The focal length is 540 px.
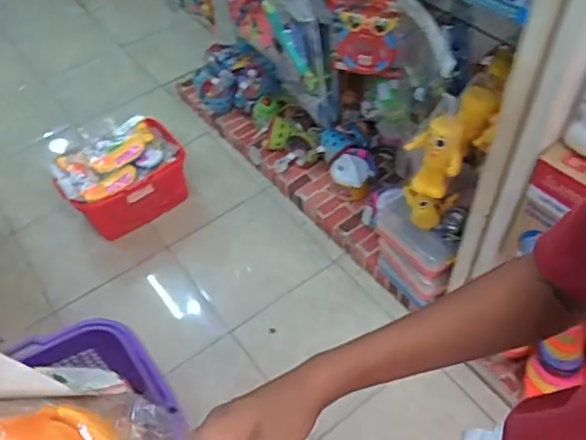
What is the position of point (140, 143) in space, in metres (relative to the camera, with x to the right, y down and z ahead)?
(-0.479, -0.240, 1.699)

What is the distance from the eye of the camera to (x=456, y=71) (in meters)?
0.975

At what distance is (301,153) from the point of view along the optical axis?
1776mm

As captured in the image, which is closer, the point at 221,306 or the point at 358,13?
the point at 358,13

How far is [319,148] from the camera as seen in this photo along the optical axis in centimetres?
176.7

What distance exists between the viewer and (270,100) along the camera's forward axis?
184.8 centimetres

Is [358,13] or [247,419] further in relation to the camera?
[358,13]

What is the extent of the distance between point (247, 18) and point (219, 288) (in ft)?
2.717

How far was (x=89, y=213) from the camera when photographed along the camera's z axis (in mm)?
1631

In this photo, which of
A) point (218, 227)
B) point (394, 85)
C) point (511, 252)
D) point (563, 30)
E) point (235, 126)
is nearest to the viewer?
point (563, 30)

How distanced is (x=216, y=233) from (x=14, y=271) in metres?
0.637

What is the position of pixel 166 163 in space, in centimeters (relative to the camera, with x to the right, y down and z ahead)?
(-40.6, -18.2, 173.9)

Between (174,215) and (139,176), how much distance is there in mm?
186

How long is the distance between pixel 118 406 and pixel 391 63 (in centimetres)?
105.8

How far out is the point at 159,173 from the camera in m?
1.735

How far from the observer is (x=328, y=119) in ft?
5.011

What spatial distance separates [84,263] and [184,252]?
1.269 feet

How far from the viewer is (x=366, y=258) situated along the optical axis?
158.0 centimetres

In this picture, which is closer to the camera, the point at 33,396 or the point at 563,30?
the point at 33,396

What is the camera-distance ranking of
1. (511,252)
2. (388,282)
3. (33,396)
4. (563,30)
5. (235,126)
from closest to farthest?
(33,396) → (563,30) → (511,252) → (388,282) → (235,126)

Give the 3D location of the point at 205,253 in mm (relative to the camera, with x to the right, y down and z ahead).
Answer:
(-271, 105, 1676)

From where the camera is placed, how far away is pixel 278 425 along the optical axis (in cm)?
39.2

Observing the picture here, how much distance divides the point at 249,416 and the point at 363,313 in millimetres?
1246
